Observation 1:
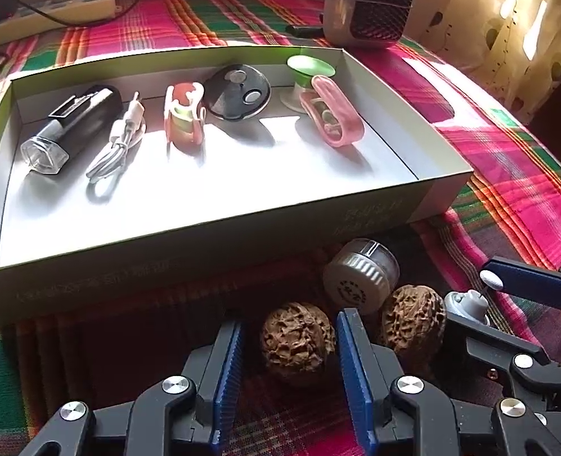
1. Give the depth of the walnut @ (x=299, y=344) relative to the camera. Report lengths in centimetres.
10.9 cm
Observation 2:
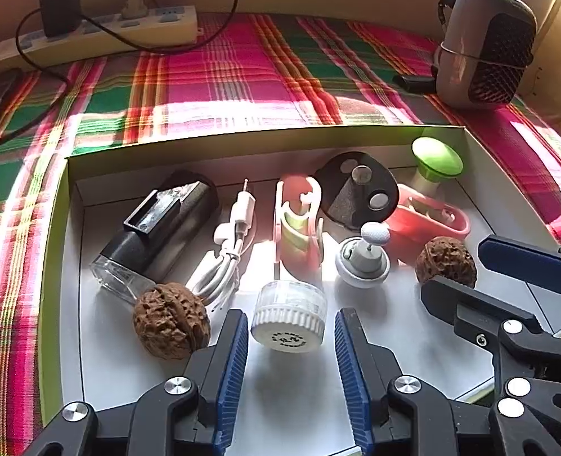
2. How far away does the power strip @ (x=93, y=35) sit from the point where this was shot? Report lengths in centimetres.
27.6 cm
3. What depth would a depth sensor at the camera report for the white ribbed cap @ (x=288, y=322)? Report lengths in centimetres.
11.7 cm
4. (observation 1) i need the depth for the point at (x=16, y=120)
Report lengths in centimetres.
16.3 cm
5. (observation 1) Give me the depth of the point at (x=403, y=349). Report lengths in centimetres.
11.7 cm
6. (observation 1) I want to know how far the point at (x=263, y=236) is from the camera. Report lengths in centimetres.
13.1 cm
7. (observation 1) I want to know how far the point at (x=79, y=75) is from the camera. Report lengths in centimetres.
17.6 cm
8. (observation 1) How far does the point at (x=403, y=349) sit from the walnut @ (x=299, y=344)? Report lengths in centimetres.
4.0 cm
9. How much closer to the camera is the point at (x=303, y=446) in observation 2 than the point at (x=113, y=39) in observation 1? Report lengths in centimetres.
16.7 cm
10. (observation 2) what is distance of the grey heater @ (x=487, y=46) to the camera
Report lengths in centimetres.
24.0 cm
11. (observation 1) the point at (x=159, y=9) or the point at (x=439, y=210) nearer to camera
The point at (x=439, y=210)
